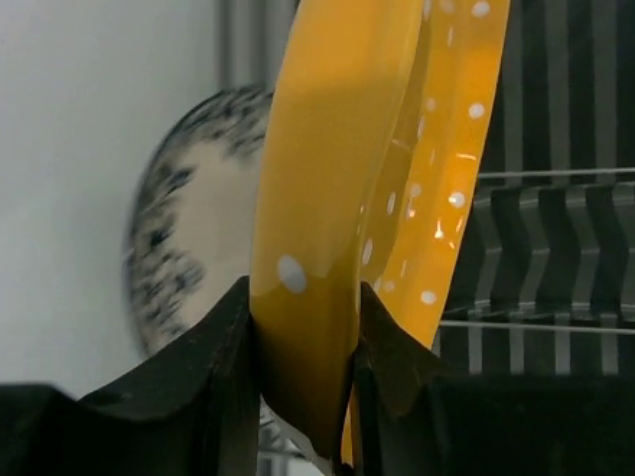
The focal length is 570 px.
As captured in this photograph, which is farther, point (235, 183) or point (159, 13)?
point (159, 13)

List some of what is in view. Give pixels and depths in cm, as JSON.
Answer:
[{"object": "yellow dotted plate", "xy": [373, 90], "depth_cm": 9.6}, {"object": "dish rack", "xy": [589, 162], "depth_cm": 37.7}]

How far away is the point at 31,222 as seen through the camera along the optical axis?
1.198 feet

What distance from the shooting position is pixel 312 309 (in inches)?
4.07

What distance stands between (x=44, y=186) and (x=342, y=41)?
1.089ft

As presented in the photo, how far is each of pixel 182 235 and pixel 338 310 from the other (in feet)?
0.800

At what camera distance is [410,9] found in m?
0.097

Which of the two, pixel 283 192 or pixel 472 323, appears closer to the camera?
pixel 283 192

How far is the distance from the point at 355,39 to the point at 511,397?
77mm

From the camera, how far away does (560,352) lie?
0.390 metres

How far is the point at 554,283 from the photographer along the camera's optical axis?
0.392 metres

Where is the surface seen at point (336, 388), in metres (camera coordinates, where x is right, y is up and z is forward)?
(0.004, -0.029, 0.108)

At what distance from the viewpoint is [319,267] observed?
101 millimetres

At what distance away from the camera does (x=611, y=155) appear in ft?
1.218

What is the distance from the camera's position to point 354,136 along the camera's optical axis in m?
0.097

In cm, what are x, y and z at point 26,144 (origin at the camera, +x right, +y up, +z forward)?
(-18.5, 5.9, 36.1)

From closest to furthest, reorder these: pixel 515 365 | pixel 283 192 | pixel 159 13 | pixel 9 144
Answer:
pixel 283 192, pixel 9 144, pixel 515 365, pixel 159 13

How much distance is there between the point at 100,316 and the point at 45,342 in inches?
1.87
